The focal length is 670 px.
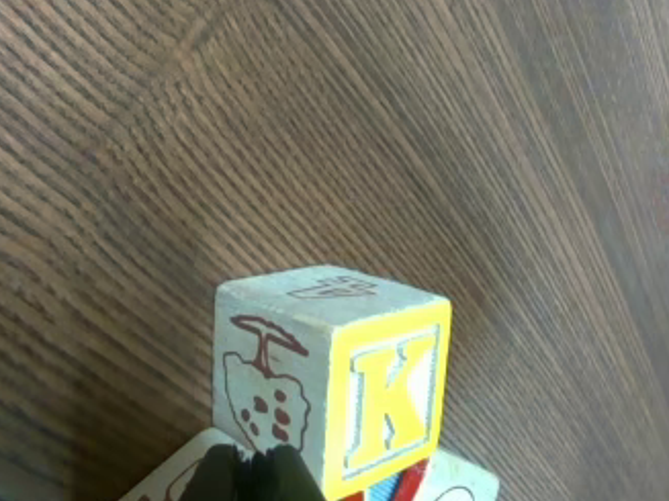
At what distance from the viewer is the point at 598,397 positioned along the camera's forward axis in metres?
0.252

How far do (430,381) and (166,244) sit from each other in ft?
0.168

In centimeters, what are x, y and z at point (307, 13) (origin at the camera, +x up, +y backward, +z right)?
(4.4, -12.3, -0.5)

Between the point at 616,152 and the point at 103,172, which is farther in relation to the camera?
the point at 616,152

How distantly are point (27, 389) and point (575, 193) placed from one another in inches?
6.66

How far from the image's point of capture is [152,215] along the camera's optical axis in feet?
0.352

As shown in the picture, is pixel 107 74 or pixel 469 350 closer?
pixel 107 74

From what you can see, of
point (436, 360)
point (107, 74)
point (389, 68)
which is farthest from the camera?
point (389, 68)

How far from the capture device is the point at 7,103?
8.7 cm

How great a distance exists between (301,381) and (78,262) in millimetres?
39

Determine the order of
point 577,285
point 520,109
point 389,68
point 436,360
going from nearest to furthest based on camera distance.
point 436,360, point 389,68, point 520,109, point 577,285

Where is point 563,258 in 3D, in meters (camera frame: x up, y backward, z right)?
(-0.002, -0.213, 0.070)

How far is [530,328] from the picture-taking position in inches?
8.12

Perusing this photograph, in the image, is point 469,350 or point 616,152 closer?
point 469,350

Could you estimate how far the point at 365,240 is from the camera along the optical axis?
14.6 centimetres

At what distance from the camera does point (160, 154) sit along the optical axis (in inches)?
4.18

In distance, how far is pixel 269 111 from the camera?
4.75 inches

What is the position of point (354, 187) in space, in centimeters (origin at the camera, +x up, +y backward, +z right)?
(1.3, -14.0, 0.4)

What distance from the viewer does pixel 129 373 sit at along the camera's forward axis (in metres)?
0.109

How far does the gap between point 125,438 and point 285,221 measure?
4.9 centimetres

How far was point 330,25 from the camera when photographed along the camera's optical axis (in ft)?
0.419

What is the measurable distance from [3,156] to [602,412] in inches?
9.24

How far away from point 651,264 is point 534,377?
0.084m
